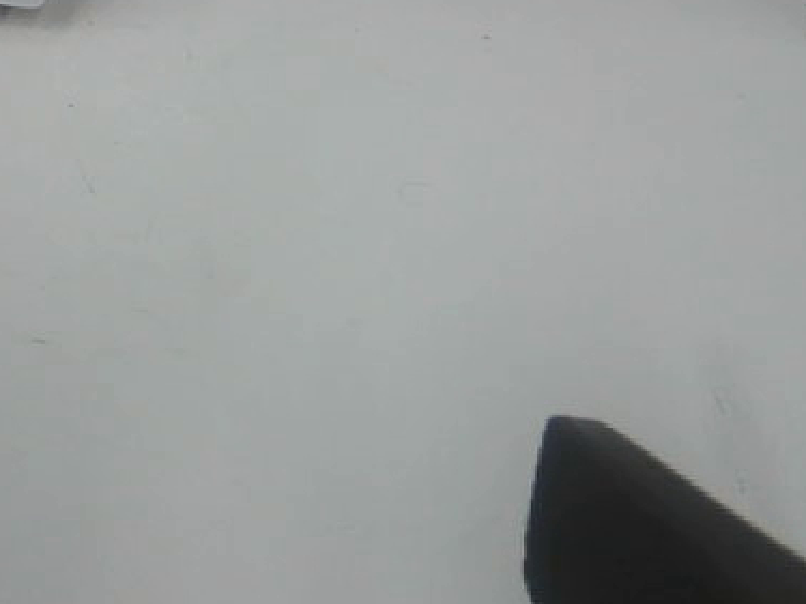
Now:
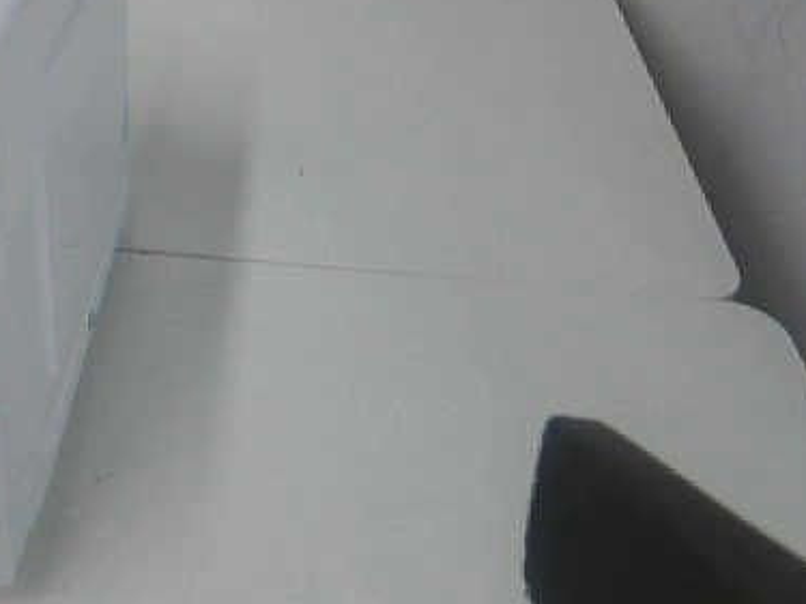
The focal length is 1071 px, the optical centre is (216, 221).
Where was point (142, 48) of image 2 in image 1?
out of view
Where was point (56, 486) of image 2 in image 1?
out of view
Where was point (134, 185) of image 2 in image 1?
out of view
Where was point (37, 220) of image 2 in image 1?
out of view
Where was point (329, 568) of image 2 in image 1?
[316, 19]
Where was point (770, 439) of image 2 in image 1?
out of view
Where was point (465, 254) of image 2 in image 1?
out of view
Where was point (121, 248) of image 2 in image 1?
out of view
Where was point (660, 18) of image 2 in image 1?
out of view
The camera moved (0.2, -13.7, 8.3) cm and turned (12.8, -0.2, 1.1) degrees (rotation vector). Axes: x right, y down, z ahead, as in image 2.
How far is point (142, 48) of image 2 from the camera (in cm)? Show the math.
In image 1: out of view, so can't triangulate
Depth by eye ≈ 86.3 cm
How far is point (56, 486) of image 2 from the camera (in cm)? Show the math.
In image 1: out of view, so can't triangulate
Depth by eye ≈ 51.8 cm
